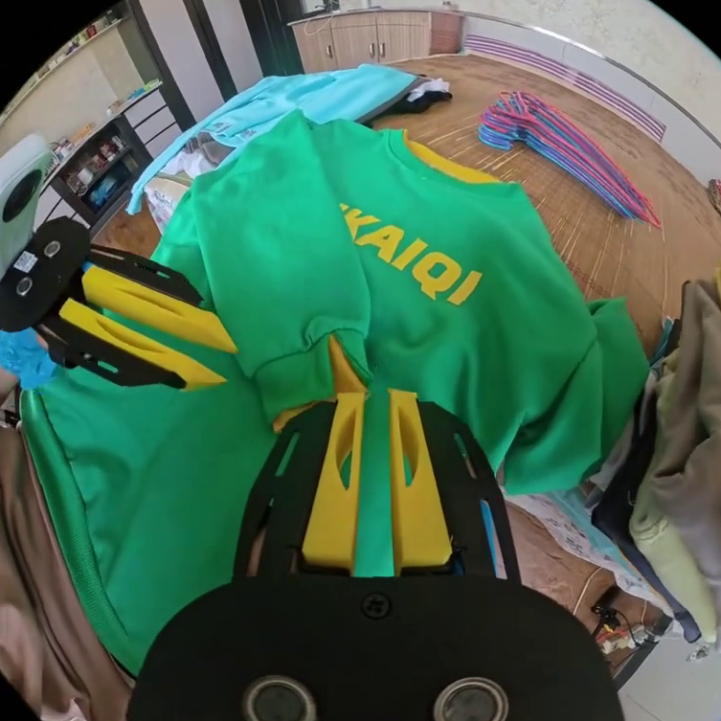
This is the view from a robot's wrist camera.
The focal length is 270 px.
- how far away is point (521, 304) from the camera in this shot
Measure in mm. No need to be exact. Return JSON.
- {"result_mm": 200}
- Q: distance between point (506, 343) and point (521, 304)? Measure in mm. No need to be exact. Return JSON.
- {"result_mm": 43}
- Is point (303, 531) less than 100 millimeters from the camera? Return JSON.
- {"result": true}
